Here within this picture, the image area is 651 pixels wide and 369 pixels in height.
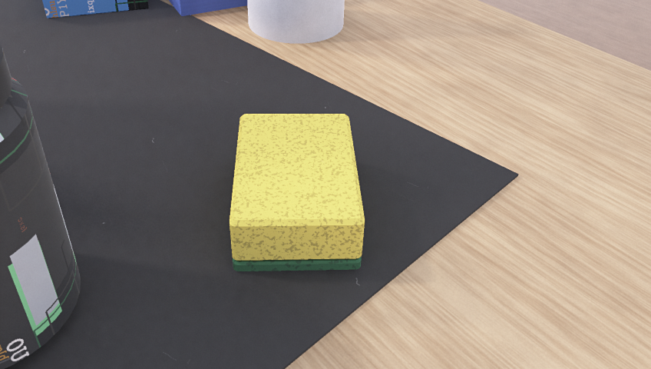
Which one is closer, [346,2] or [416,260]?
[416,260]

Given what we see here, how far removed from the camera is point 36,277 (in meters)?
0.231

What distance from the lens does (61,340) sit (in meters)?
0.254

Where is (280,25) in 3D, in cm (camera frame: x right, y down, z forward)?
(-3.3, -11.8, 47.2)

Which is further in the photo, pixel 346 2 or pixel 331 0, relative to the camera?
pixel 346 2

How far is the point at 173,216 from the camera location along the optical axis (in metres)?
0.316

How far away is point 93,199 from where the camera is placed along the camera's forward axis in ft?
1.066

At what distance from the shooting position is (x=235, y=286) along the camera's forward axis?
280 millimetres

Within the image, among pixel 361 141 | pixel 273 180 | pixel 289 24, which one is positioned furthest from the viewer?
pixel 289 24

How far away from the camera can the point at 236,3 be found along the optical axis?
524 mm

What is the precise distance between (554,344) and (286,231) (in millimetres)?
121

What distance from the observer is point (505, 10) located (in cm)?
266.3

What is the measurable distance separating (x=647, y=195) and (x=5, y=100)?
0.312m

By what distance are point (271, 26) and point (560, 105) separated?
0.214m

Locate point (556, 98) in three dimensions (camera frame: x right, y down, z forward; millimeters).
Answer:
(155, -58, 425)

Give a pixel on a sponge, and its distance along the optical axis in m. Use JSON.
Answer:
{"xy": [295, 194], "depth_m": 0.285}

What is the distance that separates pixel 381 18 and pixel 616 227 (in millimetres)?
273

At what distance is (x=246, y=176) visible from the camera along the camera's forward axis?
294mm
